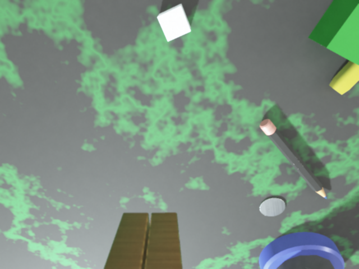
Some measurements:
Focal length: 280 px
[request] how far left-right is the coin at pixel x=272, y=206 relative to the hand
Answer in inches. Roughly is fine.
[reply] From here, 4 inches right.
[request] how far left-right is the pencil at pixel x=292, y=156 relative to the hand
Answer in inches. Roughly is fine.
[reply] From here, 4 inches right.
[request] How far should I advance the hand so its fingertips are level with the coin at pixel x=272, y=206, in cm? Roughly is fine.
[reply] The coin at pixel x=272, y=206: 15 centimeters.
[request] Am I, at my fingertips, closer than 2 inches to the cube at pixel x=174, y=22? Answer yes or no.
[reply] no
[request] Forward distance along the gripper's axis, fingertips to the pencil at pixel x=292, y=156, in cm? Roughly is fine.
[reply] 14 centimeters along the approach axis.
